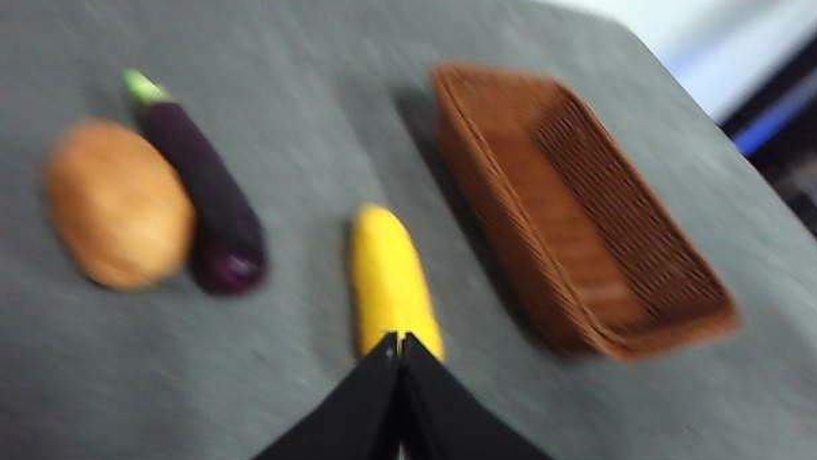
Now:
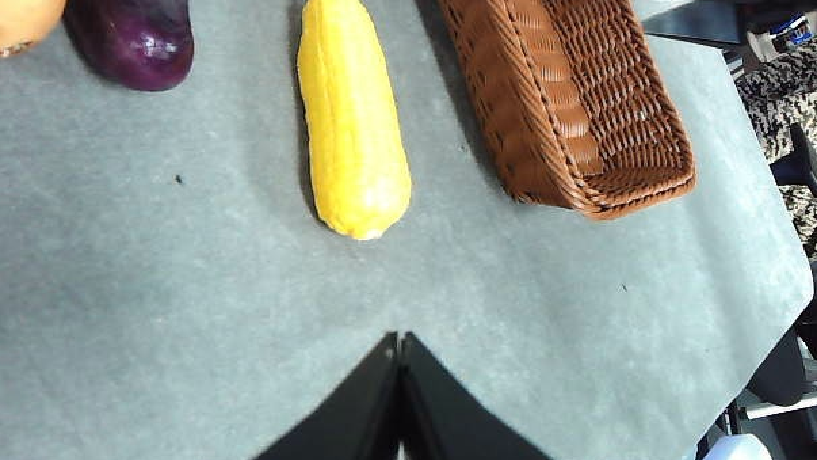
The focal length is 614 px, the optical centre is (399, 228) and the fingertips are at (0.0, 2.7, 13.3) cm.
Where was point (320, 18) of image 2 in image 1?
[363, 231]
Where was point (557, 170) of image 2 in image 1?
[575, 320]
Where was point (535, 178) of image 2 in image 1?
[564, 332]
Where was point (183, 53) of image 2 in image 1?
[260, 266]
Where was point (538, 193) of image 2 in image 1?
[571, 345]
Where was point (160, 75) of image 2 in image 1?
[244, 283]
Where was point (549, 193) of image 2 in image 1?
[577, 342]
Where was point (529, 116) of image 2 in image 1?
[547, 282]
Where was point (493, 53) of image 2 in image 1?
[513, 239]
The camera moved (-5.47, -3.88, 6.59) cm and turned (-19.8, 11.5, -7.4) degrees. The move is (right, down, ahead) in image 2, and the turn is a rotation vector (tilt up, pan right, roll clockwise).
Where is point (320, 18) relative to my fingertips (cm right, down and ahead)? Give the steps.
In image 1: (363, 231)
Lens distortion: small
With the camera's turn undone = (363, 231) rotated by (19.8, -11.5, 7.4) degrees = (243, -7)
Parallax in x = 243 - 320 = -77 px
Pixels from centre = 243 - 399 = -156 px
Depth = (focal length * move right - pixels from centre * move ahead) / parallax = (614 * (-5.47) - (-156) * 6.59) / (-77) = (-3358.58 - (-1028.04)) / (-77) = -2330.54 / (-77) = 30.3 cm
Right of the camera = (x - centre x) * depth / focal length = (320 - 399) * 30.3 / 614 = -3.9 cm
Down from the camera = (y - centre y) * depth / focal length = (18 - 228) * 30.3 / 614 = -10.4 cm
Offset = (right, down, depth) - fingertips = (-3.9, -10.4, 30.3) - (0.0, 2.7, 13.3) = (-3.9, -13.1, 17.0) cm
Between the fingers? no
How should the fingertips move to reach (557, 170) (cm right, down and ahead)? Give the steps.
In image 1: (575, 320)
Lens distortion: small
With the camera's turn undone = (575, 320) rotated by (19.8, -11.5, 7.4) degrees = (448, 119)
Parallax in x = 448 - 557 = -109 px
Pixels from centre = 448 - 399 = 49 px
Depth = (focal length * move right - pixels from centre * move ahead) / parallax = (614 * (-5.47) - 49 * 6.59) / (-109) = (-3358.58 - 322.91) / (-109) = -3681.49 / (-109) = 33.8 cm
Right of the camera = (x - centre x) * depth / focal length = (557 - 399) * 33.8 / 614 = 8.7 cm
Down from the camera = (y - centre y) * depth / focal length = (170 - 228) * 33.8 / 614 = -3.2 cm
Offset = (right, down, depth) - fingertips = (8.7, -3.2, 33.8) - (0.0, 2.7, 13.3) = (8.7, -5.9, 20.5) cm
Between the fingers? no
